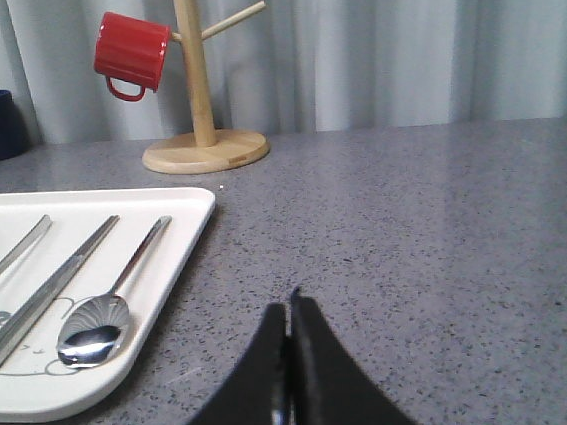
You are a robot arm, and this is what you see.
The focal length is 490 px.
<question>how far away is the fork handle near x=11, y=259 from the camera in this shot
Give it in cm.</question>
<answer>Roughly 35.9 cm.</answer>
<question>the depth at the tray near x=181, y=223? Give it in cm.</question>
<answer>Roughly 41.0 cm from the viewpoint.</answer>
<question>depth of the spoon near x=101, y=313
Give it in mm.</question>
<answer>It's about 277 mm away.</answer>
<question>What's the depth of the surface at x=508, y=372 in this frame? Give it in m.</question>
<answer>Estimated at 0.234 m.</answer>
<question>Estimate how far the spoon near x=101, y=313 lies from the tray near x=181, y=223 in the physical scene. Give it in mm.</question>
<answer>Somewhere around 142 mm.</answer>
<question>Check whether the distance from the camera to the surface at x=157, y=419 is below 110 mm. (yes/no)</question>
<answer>No</answer>
